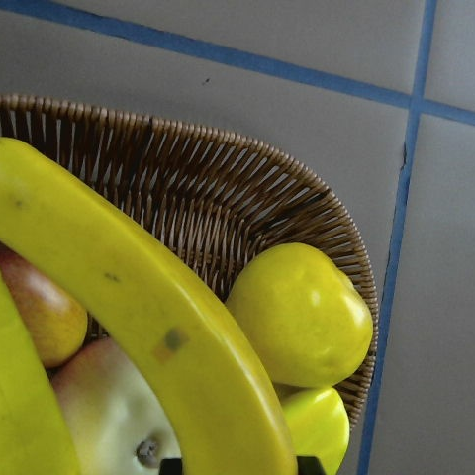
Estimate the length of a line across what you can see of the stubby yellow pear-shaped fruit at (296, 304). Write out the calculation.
Real size: about 7.8 cm
Edge pixels: (264, 251), (342, 379)
Size in the image = sqrt((342 - 264)^2 + (379 - 251)^2) = 150 px
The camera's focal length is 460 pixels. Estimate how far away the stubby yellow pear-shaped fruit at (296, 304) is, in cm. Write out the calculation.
Depth = focal length * real size / size in the image = 460 * 7.8 / 150 = 23.9 cm
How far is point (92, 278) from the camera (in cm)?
12.8
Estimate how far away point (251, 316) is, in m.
0.236
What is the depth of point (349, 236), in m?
0.274
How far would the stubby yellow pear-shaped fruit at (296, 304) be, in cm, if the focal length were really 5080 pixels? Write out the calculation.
Depth = focal length * real size / size in the image = 5080 * 7.8 / 150 = 264.2 cm
